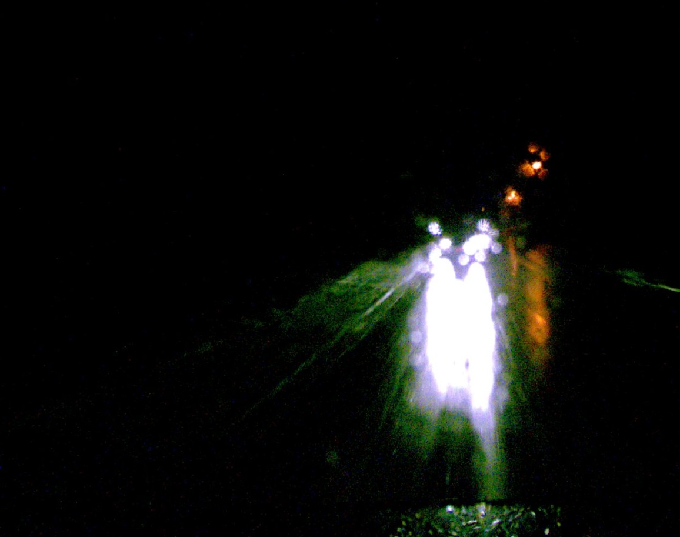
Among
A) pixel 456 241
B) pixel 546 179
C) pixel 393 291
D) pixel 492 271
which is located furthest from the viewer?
pixel 546 179

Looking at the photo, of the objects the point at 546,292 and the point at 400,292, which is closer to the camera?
the point at 546,292

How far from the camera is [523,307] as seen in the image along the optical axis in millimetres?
10580

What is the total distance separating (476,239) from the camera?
26.0 meters

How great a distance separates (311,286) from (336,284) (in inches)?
35.3

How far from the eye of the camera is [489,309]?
1059 centimetres

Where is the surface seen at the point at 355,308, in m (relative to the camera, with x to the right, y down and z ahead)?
(0.30, 0.79, 10.95)

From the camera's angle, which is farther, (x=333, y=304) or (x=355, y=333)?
(x=333, y=304)

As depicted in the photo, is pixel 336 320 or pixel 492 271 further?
pixel 492 271

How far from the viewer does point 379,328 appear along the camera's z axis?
925cm

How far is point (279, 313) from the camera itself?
10133 mm

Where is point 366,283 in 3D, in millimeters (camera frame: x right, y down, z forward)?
(749, 432, 15576)

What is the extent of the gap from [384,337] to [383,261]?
14.3 meters

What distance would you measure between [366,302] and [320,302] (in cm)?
99

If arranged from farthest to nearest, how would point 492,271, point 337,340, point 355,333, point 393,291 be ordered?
point 492,271 > point 393,291 > point 355,333 > point 337,340

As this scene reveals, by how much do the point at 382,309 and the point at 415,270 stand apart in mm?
8047

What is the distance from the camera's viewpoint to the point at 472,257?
26744mm

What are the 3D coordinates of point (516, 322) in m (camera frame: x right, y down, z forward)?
(3.00, 0.96, 8.96)

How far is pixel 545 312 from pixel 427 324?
8.19ft

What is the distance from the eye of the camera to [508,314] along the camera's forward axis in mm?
9869

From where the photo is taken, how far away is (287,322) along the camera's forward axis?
972cm

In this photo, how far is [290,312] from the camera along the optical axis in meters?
10.5

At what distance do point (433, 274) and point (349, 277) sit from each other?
3.84 meters
